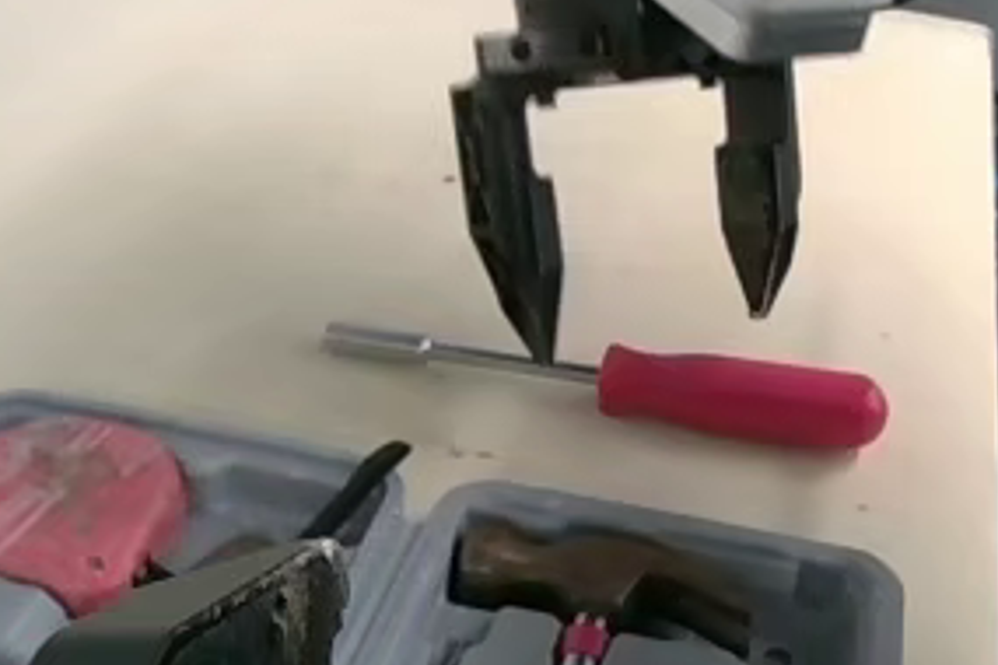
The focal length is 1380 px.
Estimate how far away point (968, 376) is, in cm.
44.2
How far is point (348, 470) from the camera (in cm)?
34.8
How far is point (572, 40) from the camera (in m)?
0.32
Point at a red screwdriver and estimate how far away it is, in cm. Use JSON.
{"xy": [793, 407], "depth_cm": 39.9}
